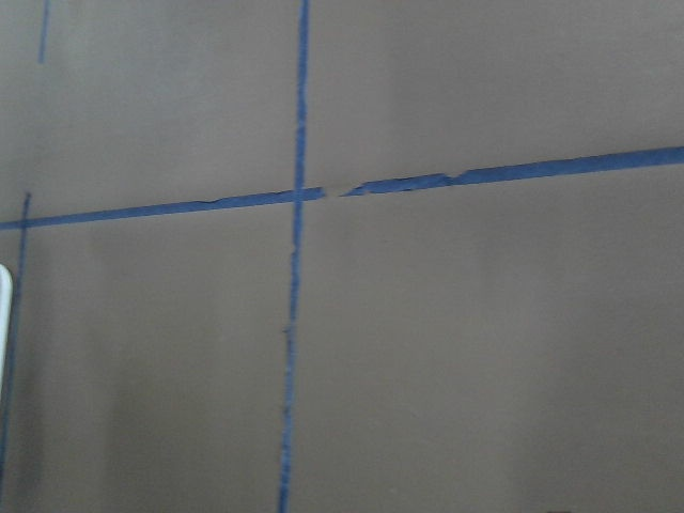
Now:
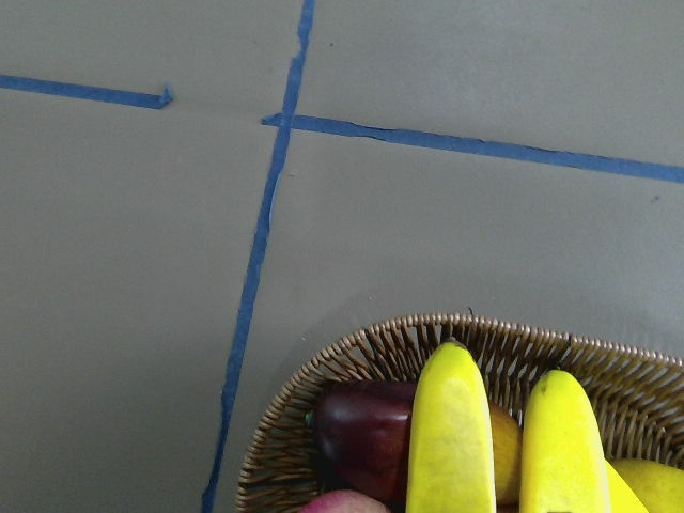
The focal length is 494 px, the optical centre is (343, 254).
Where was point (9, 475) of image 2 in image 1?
out of view
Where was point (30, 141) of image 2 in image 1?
[573, 232]
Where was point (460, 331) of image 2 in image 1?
out of view
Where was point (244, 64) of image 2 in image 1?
out of view
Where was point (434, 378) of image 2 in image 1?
out of view
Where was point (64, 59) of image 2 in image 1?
[591, 127]
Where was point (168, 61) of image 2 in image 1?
out of view
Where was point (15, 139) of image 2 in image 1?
[551, 233]
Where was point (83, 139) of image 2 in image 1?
[651, 215]
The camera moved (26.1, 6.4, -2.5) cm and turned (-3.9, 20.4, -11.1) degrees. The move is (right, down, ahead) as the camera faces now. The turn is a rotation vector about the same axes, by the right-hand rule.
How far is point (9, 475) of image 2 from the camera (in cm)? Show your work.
Match in image 1: out of view, so can't triangulate
Estimated depth ≈ 34.3 cm
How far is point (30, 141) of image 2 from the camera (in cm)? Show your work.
Match in image 1: (573, 232)
Lens distortion: small
Corrected for the turn = (573, 232) rotated by (3.9, -20.4, 11.1) degrees = (387, 226)
Disparity in x = 387 - 30 = 357 px
Pixels from centre = 387 - 343 = 44 px
Depth = (focal length × move right - pixels from centre × move ahead) / disparity = (494 × 26.1 - 44 × (-2.5)) / 357 = (12893.4 - (-110)) / 357 = 13003.4 / 357 = 36.4 cm
